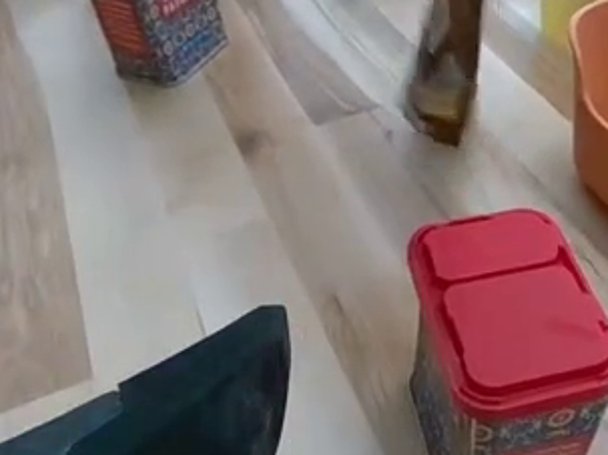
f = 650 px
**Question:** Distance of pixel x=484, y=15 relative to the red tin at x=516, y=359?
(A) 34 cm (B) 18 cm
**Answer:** A

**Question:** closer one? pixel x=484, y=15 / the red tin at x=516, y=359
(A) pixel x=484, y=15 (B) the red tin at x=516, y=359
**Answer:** B

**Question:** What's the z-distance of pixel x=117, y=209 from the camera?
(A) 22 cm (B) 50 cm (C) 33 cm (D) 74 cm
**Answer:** C

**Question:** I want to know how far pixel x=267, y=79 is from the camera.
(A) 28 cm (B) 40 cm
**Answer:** B

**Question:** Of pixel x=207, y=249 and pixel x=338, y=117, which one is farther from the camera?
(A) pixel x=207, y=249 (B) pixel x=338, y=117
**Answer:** B

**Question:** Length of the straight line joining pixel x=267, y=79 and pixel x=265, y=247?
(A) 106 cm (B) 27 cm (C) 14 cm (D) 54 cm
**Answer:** C

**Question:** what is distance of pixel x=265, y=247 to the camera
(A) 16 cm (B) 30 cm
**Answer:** B

